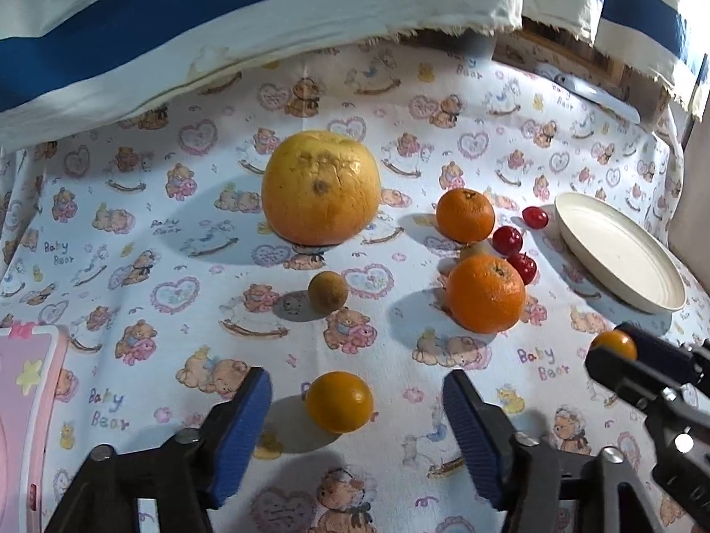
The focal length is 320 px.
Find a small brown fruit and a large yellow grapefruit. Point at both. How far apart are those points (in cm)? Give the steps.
Small brown fruit: at (328, 288), depth ≈ 18.3 cm
Large yellow grapefruit: at (319, 192), depth ≈ 19.0 cm
Offset in the image plane ≈ 6.0 cm
Depth offset = 19.0 - 18.3 = 0.7 cm
Straight-line distance = √(offset in the image plane² + depth offset²) = √(6.0² + 0.7²) = 6.0 cm
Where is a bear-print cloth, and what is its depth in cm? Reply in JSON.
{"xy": [131, 234], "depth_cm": 24.0}
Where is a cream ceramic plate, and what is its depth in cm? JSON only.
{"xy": [617, 251], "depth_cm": 27.4}
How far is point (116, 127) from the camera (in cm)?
19.7
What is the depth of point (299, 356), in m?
0.170
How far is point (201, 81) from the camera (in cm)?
15.1
